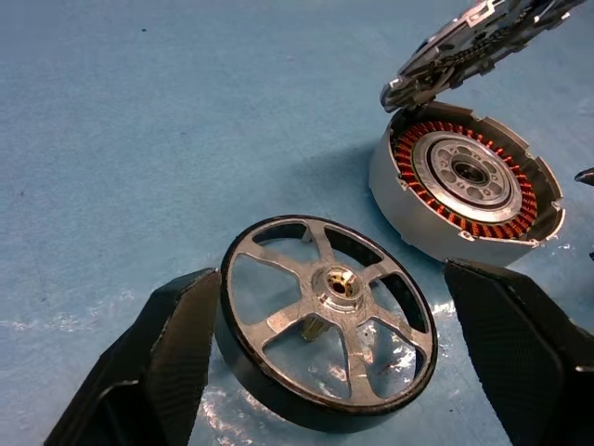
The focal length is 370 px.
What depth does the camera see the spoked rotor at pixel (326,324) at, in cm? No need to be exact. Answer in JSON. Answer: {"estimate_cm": 13}
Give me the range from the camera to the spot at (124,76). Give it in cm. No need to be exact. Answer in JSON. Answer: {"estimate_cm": 20}
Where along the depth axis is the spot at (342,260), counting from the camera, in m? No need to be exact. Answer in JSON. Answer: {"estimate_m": 0.16}
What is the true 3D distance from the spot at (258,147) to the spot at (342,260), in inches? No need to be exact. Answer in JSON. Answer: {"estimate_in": 3}
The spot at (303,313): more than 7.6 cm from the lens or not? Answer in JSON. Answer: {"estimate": true}
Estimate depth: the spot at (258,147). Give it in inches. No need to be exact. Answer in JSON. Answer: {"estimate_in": 8}
